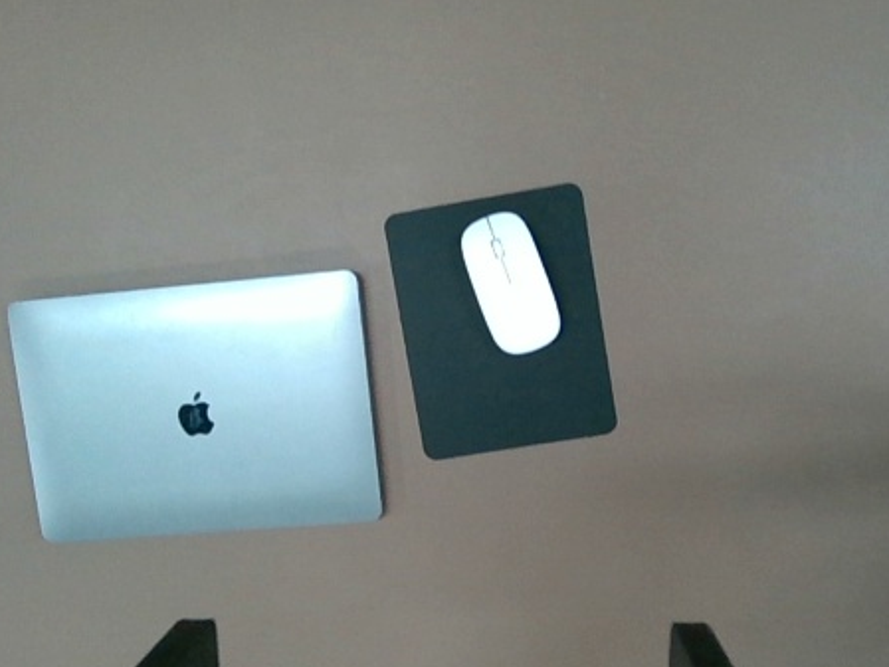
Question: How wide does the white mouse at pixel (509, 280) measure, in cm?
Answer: 5.8 centimetres

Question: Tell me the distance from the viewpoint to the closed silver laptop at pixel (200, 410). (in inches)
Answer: 25.6 inches

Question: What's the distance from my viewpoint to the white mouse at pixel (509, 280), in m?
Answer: 0.609 metres

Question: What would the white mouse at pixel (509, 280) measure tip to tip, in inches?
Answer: 4.5 inches

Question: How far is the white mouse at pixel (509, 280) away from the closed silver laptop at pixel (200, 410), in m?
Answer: 0.285 metres

